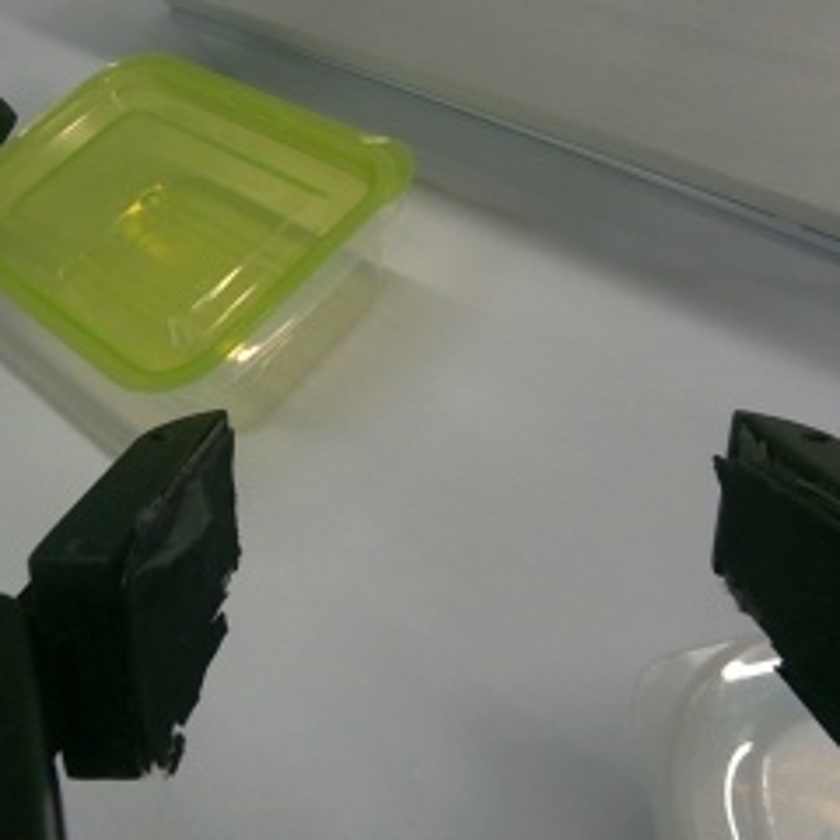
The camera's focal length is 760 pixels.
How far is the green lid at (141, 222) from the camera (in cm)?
25.6
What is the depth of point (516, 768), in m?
0.186
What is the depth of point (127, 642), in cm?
6.9
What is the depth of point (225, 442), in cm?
9.6
